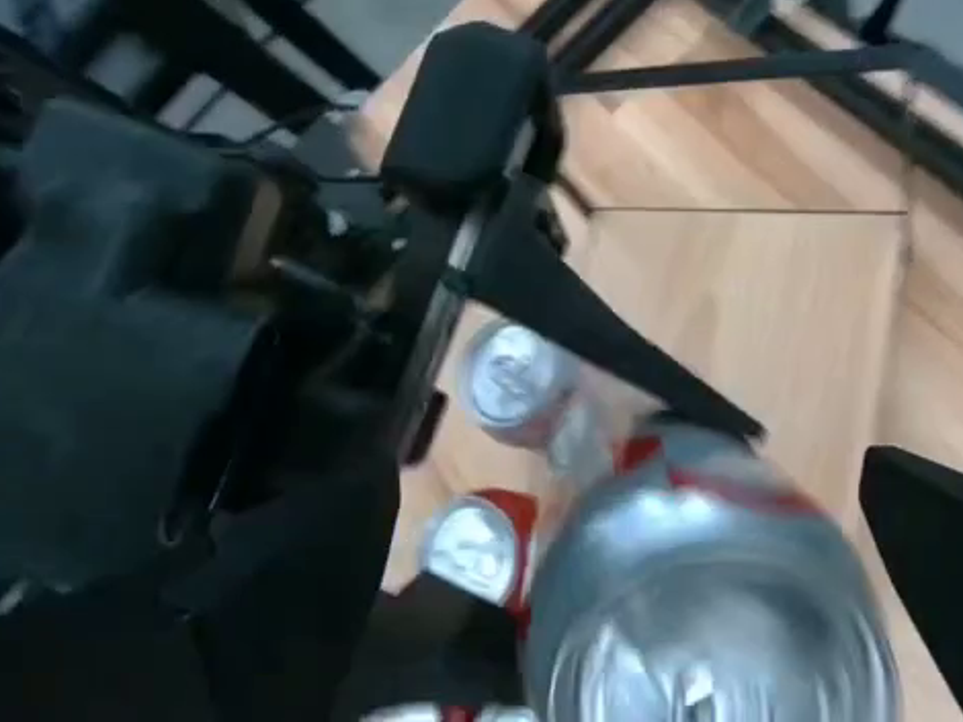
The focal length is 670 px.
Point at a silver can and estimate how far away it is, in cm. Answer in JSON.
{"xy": [705, 618], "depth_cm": 10.6}
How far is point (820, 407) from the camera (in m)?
0.36
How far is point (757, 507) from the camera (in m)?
0.11
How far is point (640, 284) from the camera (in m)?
0.43
